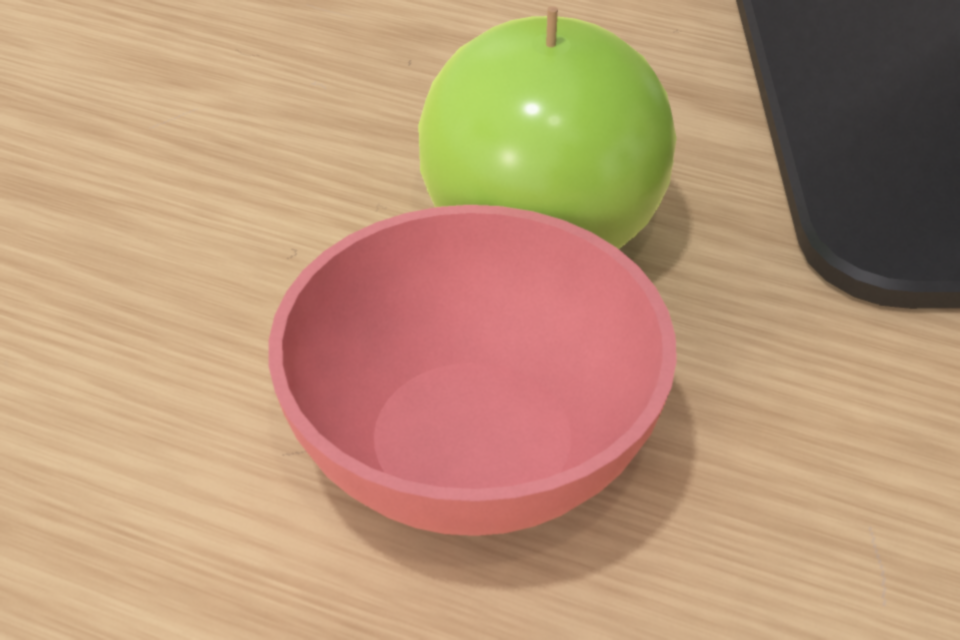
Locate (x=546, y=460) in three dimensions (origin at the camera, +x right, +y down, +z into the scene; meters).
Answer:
(0.015, 0.033, 0.330)

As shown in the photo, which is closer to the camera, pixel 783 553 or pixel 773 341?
pixel 783 553

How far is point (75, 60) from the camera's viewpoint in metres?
0.448

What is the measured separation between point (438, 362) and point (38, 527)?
0.333ft

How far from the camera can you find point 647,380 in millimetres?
318

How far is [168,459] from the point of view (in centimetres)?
33.5

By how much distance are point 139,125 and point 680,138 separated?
16.2 centimetres

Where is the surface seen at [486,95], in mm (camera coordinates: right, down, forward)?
(2, -54, 342)

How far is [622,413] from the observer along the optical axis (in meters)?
0.324

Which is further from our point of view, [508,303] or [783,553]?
[508,303]

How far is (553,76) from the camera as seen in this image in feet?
1.119

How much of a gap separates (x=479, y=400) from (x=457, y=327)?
0.81 inches

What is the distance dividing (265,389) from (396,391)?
33 millimetres

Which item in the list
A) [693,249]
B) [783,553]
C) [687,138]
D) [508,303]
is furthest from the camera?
[687,138]

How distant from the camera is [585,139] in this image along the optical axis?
0.338 meters

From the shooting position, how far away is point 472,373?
34.9 cm

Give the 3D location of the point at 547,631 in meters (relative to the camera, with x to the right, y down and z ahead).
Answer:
(0.014, 0.066, 0.302)

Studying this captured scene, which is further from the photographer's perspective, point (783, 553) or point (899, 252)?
point (899, 252)

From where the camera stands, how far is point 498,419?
33.9 cm

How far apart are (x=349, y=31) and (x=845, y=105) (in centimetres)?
15.9

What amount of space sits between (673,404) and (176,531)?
12.2 centimetres

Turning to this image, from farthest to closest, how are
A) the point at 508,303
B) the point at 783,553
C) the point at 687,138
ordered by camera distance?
1. the point at 687,138
2. the point at 508,303
3. the point at 783,553

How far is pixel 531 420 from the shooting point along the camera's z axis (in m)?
0.338
